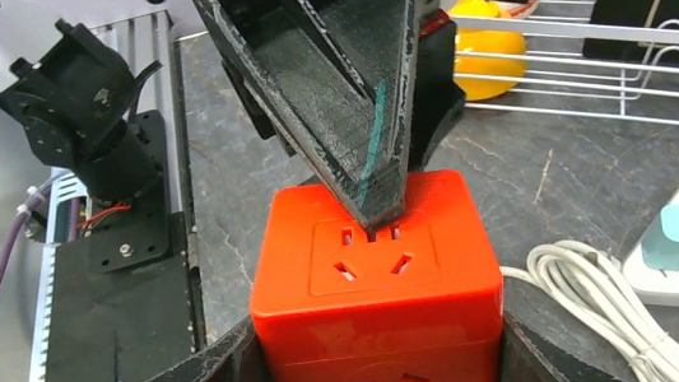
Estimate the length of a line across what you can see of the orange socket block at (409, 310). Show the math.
Real span ≈ 5.6 cm
Opposite edges: (256, 328), (501, 300)
Apparent span = sqrt((501 - 256)^2 + (328 - 300)^2) = 247 px
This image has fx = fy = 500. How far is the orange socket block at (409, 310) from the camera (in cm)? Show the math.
Distance from the camera = focal length * real span / apparent span = 500 * 5.6 / 247 = 11.3 cm
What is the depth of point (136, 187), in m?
0.45
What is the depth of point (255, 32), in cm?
14.7
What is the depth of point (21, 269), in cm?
44.4
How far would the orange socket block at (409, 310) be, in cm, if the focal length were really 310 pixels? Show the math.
Distance from the camera = focal length * real span / apparent span = 310 * 5.6 / 247 = 7.0 cm
